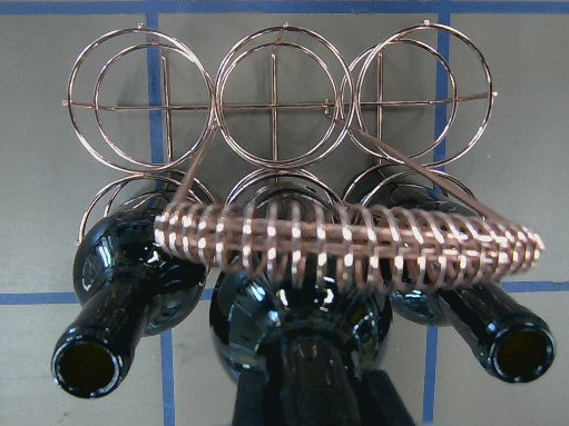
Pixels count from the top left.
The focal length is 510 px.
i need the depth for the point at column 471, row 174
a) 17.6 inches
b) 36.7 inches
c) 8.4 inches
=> a
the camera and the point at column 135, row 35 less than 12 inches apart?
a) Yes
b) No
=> b
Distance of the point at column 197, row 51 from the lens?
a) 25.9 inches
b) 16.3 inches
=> b
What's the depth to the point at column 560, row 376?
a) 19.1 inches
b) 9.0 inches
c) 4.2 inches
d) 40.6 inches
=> a
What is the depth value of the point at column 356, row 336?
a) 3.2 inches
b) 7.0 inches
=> b
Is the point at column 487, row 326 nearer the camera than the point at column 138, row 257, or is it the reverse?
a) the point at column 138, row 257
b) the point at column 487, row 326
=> b
